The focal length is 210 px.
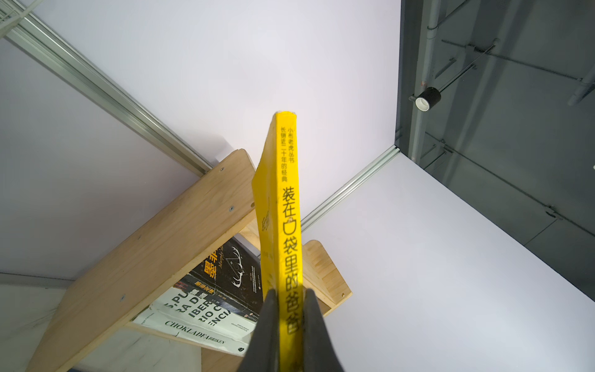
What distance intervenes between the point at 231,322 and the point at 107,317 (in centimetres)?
19.4

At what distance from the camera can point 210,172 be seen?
43.9cm

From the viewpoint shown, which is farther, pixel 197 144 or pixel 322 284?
pixel 322 284

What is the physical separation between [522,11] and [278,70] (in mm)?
2727

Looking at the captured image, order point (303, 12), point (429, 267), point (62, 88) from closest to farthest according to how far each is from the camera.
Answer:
point (62, 88) → point (303, 12) → point (429, 267)

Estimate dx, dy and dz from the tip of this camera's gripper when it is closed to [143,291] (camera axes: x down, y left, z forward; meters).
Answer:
(0.099, 0.220, 0.217)

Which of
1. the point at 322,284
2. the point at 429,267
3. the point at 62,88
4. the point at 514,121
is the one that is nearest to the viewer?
the point at 62,88

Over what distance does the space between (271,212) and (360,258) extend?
2.412ft

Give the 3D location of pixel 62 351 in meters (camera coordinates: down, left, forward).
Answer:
(0.244, 0.356, 0.323)

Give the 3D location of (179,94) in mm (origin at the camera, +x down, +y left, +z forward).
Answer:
(-143, 194, 361)

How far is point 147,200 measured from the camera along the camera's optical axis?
456 mm

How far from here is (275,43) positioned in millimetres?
387

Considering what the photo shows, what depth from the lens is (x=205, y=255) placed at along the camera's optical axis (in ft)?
0.99

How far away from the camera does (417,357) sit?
583 millimetres

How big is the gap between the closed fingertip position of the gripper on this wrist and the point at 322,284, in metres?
0.50

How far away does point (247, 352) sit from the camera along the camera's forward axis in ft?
0.20

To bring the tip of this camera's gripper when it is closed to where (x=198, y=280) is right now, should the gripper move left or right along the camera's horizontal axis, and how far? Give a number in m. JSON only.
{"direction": "left", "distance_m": 0.144}

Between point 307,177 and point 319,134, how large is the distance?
151 mm

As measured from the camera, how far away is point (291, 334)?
3.18 inches

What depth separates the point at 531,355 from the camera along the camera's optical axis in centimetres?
50.7

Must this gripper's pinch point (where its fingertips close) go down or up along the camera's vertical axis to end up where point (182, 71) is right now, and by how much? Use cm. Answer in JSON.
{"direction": "up", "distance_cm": 22.2}

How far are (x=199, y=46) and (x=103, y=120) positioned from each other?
187mm

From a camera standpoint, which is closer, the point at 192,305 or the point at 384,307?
the point at 192,305

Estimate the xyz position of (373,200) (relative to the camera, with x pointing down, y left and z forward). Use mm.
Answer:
(61, -317, 815)

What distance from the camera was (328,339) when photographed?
0.216 ft

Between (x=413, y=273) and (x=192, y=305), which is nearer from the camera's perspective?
(x=192, y=305)

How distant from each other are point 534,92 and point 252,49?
3.04 meters
